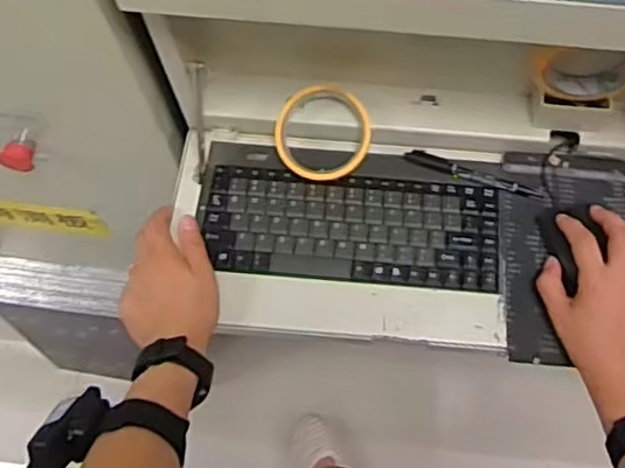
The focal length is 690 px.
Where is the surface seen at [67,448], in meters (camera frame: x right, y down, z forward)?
(-0.168, 0.148, 0.495)

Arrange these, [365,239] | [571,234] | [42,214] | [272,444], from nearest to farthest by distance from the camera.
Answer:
[571,234], [365,239], [42,214], [272,444]

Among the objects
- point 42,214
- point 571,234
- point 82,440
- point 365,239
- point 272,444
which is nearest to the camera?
point 82,440

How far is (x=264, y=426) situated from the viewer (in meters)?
1.325

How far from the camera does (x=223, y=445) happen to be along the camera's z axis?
130.2 cm

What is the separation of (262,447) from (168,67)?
0.900 m

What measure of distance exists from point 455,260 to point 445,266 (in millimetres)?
11

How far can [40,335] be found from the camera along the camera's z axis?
1227 mm

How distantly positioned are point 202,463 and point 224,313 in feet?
2.495

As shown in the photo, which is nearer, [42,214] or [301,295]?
[301,295]

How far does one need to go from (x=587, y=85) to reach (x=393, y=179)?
20.0 centimetres

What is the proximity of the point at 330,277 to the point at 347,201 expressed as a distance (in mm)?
78

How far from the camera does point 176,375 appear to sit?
0.546 metres

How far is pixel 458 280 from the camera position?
24.26 inches

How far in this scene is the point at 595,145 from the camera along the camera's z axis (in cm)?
64.5

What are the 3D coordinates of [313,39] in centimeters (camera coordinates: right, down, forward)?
(0.2, -20.8, 72.4)

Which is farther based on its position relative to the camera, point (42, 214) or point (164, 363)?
point (42, 214)

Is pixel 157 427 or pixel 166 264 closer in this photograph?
pixel 157 427

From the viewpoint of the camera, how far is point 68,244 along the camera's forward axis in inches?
46.92

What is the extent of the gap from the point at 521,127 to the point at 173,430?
0.410 m

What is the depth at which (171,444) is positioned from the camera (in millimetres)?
498

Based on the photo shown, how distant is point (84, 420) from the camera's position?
505 mm

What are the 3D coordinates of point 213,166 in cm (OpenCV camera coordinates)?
(-9.6, -6.6, 67.3)
